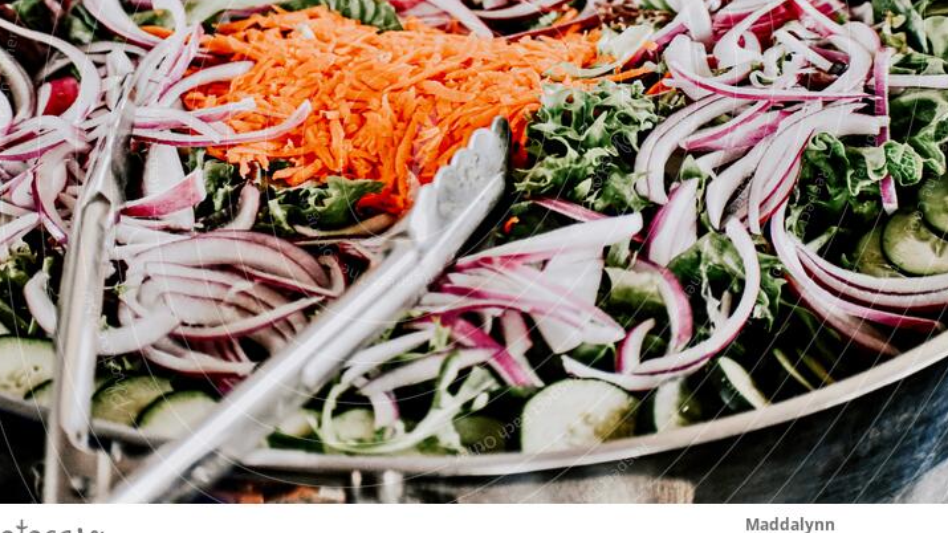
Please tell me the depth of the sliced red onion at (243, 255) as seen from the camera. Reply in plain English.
About 504 mm.
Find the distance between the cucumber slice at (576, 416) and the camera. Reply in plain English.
About 484 mm.
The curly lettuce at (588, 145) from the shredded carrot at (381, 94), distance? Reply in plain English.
Approximately 78 mm.
